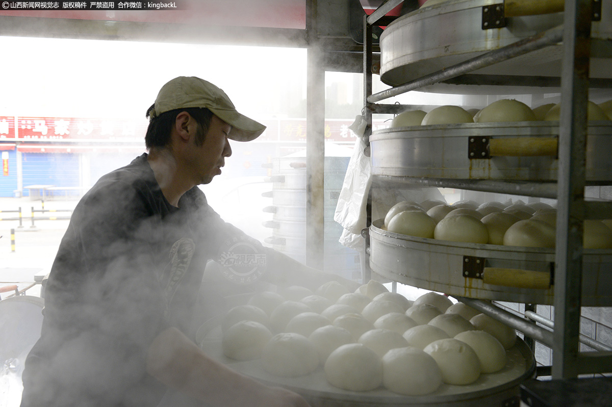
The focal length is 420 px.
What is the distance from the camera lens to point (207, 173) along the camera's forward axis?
1220 millimetres

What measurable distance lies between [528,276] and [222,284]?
1.20 metres

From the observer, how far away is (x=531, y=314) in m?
1.58

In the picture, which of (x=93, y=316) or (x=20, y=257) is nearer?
(x=93, y=316)

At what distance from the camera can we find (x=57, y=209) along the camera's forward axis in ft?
10.1

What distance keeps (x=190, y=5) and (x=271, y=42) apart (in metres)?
0.58

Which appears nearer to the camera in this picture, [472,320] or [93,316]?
[93,316]

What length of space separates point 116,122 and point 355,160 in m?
1.82

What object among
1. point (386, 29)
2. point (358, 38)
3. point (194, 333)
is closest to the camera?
point (386, 29)

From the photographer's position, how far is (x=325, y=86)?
302 cm

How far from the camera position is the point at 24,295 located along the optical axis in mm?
2377

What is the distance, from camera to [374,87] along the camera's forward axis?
3320 mm

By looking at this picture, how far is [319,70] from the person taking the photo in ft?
9.66

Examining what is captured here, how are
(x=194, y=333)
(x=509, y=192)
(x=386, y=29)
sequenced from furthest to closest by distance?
(x=194, y=333) → (x=386, y=29) → (x=509, y=192)

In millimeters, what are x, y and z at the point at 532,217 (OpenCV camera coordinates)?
(613, 37, 1134)

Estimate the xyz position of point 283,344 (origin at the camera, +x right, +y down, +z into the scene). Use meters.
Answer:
(-0.05, 0.34, 1.02)

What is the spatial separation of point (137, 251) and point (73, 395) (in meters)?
0.48

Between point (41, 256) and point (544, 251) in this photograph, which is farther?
point (41, 256)

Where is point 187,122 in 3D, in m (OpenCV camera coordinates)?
(-0.33, -0.23, 1.17)

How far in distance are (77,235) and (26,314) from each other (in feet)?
5.69

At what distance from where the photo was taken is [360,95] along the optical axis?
3.13 metres

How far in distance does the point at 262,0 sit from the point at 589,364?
9.32 ft

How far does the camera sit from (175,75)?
2969mm
